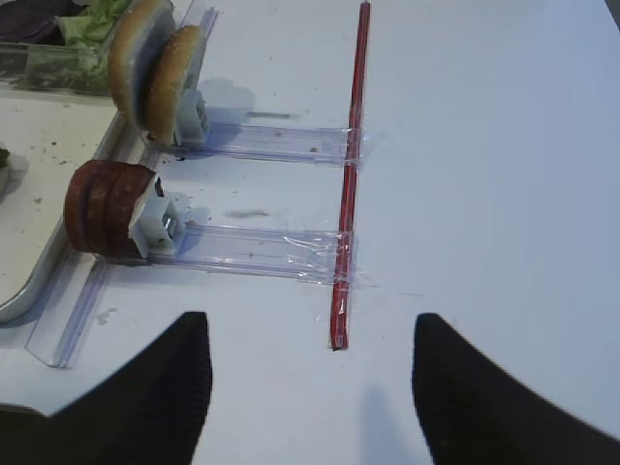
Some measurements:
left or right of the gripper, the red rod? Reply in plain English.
right
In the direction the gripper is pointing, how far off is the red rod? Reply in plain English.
0.154 metres ahead.
